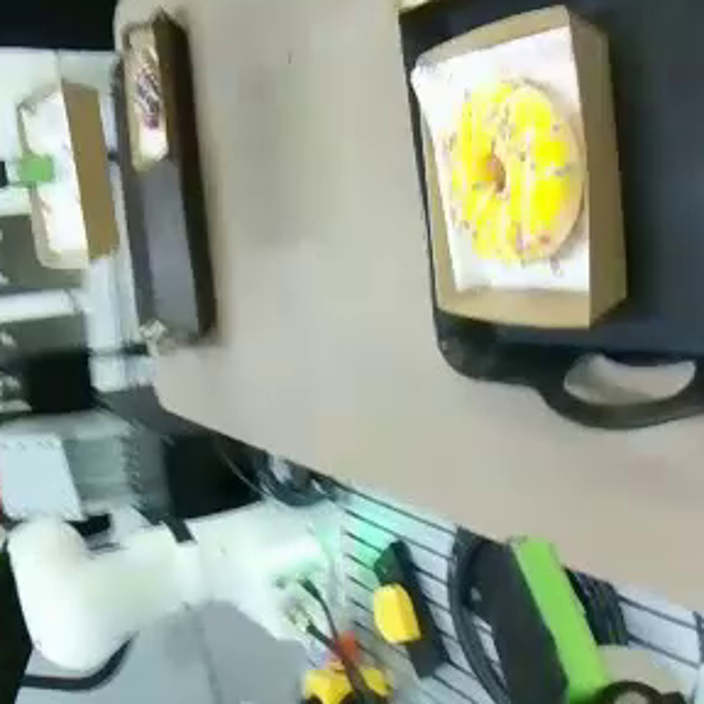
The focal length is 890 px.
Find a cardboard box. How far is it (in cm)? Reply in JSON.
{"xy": [495, 304], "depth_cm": 45.3}
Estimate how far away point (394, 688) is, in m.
0.979
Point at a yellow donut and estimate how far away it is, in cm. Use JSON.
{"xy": [517, 177], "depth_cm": 41.6}
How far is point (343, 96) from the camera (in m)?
0.648
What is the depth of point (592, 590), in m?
0.622
